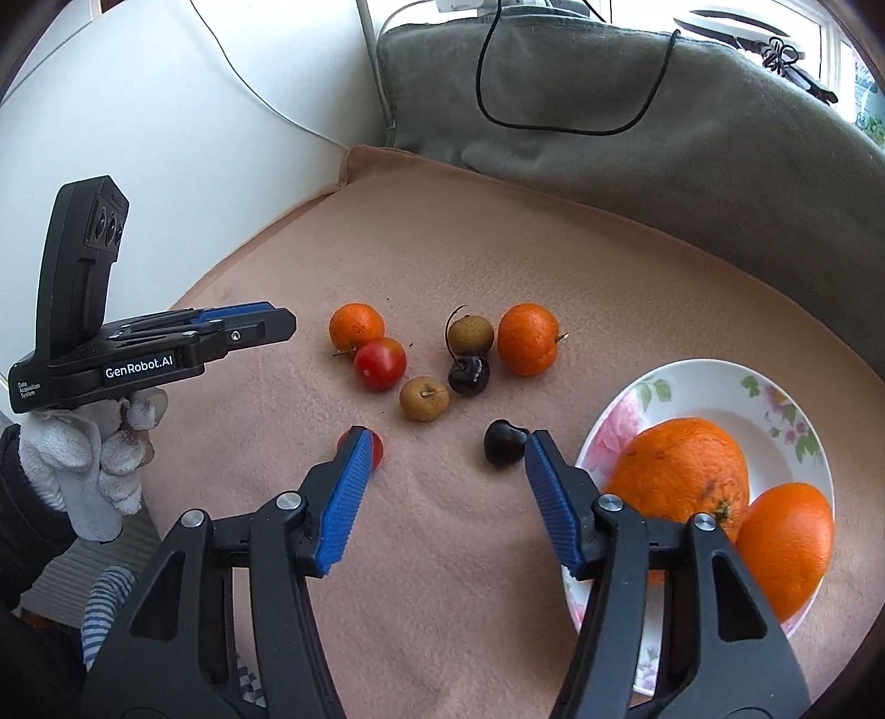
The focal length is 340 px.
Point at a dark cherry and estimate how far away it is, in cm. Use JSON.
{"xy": [505, 443], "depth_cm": 16.2}
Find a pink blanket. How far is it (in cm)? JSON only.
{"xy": [442, 249], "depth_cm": 28.7}
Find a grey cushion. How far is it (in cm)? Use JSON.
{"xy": [664, 139], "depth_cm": 17.9}
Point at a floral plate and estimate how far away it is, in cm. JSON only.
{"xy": [691, 376], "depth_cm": 15.1}
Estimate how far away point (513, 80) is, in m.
0.230
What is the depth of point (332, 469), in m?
0.089
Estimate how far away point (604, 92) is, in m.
0.190
